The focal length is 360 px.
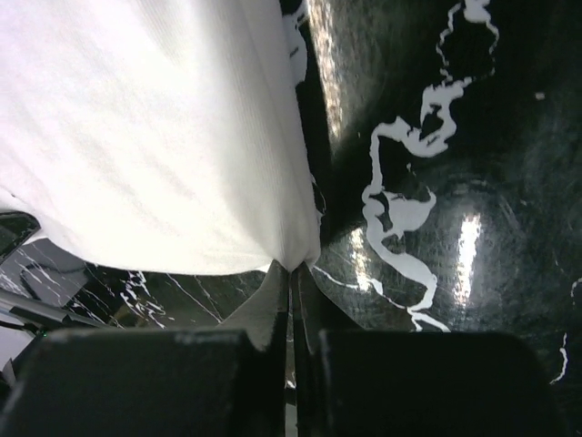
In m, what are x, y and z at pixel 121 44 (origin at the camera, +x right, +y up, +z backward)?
(-0.052, 0.053, -0.105)

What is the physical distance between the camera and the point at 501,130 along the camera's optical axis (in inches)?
3.41

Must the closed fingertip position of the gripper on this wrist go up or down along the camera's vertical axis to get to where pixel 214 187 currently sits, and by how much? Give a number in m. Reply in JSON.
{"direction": "up", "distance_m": 0.032}

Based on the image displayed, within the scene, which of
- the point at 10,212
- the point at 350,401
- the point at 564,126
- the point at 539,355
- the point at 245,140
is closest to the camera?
the point at 350,401

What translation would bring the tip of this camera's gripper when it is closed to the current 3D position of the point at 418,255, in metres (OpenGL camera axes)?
(0.046, 0.008, 0.022)

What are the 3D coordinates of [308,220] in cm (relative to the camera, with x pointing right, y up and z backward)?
(0.5, 0.1, -12.6)

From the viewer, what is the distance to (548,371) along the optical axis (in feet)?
0.48

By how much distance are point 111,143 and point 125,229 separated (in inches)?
2.19

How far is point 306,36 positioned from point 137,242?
139mm

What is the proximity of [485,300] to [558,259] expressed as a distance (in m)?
0.03

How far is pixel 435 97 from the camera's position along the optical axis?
3.45 inches

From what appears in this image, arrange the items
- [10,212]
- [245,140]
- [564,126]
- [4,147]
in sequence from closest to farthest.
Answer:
[564,126]
[245,140]
[4,147]
[10,212]

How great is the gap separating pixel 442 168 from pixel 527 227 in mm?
31

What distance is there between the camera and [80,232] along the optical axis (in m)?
0.20

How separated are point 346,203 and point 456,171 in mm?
37

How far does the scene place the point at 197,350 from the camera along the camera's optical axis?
33 mm

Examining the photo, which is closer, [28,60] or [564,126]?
[564,126]

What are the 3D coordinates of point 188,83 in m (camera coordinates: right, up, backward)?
(-0.031, 0.041, -0.105)

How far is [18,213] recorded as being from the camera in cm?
21.4

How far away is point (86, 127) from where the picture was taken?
0.457ft

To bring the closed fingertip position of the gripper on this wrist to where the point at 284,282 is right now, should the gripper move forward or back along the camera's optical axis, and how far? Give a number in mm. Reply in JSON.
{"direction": "back", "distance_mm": 33}

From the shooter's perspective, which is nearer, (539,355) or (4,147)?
(539,355)

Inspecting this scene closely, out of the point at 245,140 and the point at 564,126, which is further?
the point at 245,140

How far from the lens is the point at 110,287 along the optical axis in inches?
11.24

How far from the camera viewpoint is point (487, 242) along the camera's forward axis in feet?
0.37

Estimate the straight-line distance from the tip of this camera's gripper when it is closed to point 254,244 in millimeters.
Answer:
19

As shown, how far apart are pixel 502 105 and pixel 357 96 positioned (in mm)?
35
